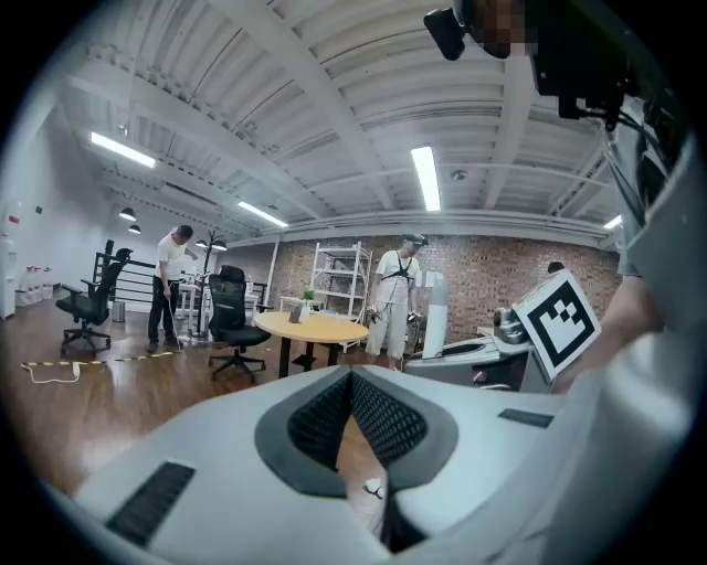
[request] Next: depth of pixel (299, 344) minus depth of pixel (293, 140).
[reply] 1.5 m
[request] Please determine how far apart pixel (423, 181) and pixel (489, 274) are.
[reply] 3.3 m
[request] Please determine how far apart pixel (221, 194) and pixel (317, 267) are.
[reply] 4.7 m
[request] If you measured straight from pixel (293, 140) to pixel (443, 256) with a ruler, what would you get?
[reply] 4.9 m
[request] Between pixel (489, 274) and pixel (317, 267), which is nearer the lens?
[reply] pixel (489, 274)
[request] Estimate the depth separation of pixel (221, 194) relative to pixel (423, 181).
[reply] 2.3 m
[request] Estimate depth: pixel (443, 256).
[reply] 4.6 m
